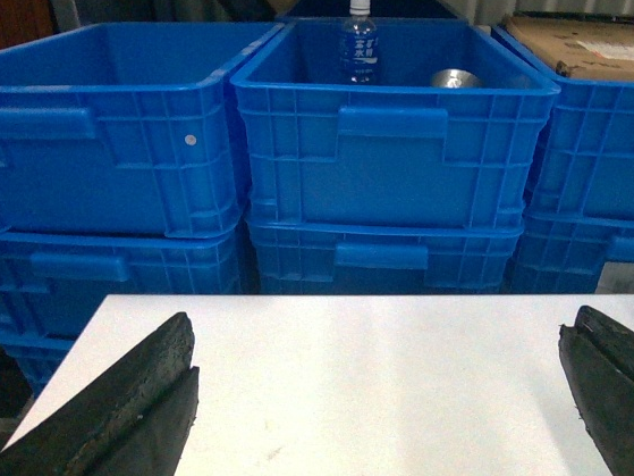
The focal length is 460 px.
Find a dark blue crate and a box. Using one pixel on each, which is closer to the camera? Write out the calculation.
Dark blue crate: pixel (397, 152), depth ≈ 45.9 cm
Box: pixel (304, 259), depth ≈ 53.3 cm
Compare the depths: 45.9 < 53.3
Answer: dark blue crate
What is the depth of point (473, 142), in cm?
45.2
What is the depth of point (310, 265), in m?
0.537
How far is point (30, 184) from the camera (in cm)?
45.4
